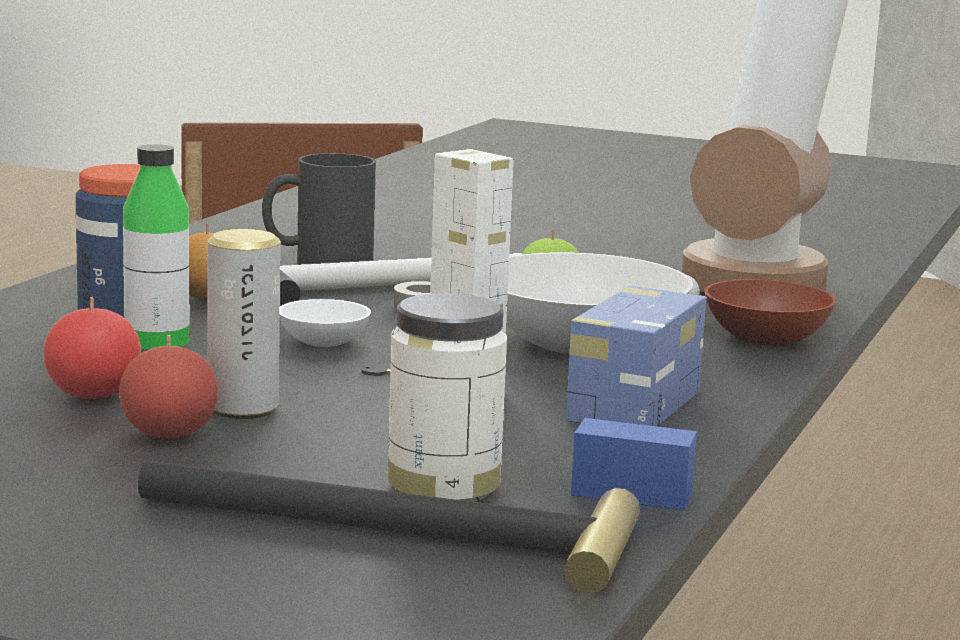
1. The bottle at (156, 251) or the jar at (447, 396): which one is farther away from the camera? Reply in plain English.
That would be the bottle.
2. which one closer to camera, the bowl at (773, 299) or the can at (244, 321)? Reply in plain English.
Pretty sure it's the can.
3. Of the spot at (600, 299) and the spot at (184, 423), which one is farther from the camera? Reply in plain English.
The spot at (600, 299) is further away.
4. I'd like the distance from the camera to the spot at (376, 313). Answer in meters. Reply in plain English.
It's roughly 1.65m from the lens.
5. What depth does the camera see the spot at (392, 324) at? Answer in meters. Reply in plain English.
Roughly 1.62m from the viewpoint.
